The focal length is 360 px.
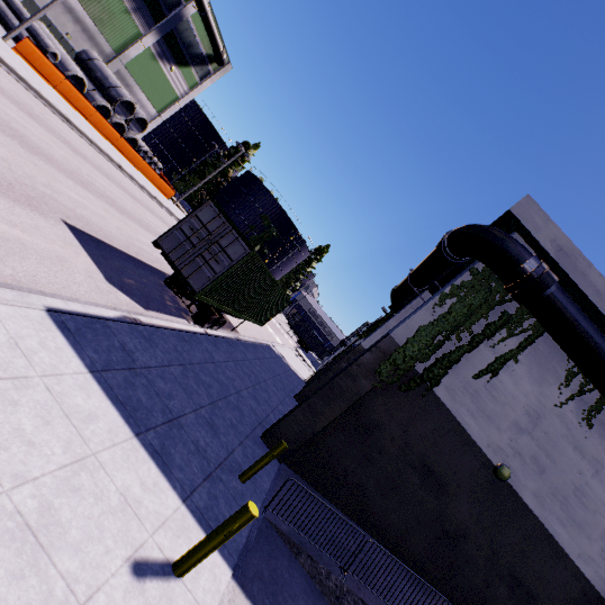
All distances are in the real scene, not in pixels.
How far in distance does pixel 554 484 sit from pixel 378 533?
18.0 feet

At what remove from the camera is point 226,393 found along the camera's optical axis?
35.4 feet

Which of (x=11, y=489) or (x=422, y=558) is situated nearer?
(x=11, y=489)

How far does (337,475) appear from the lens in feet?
34.9

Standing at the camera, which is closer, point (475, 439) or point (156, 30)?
point (475, 439)

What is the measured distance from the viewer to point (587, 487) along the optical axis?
10044 millimetres

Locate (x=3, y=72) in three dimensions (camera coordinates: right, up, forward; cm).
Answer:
(-1283, 986, 1673)

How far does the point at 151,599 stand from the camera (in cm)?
378

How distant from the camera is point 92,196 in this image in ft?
48.7

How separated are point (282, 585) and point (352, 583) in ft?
6.83

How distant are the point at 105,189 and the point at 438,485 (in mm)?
18582

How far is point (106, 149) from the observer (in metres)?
25.6

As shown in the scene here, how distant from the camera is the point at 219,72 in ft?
140

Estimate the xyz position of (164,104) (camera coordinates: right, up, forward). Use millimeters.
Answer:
(-15051, 21730, 41679)

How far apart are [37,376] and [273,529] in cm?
533

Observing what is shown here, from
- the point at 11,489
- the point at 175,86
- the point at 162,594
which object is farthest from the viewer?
the point at 175,86

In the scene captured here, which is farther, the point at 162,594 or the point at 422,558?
the point at 422,558

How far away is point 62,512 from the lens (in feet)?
12.1

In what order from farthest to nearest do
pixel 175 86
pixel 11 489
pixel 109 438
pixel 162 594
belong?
pixel 175 86
pixel 109 438
pixel 162 594
pixel 11 489

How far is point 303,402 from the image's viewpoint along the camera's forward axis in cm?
1061

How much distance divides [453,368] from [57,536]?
33.5 ft

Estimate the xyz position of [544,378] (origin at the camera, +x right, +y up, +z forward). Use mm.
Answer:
(7459, -2350, 10592)

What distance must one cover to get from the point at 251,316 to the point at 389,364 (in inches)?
379
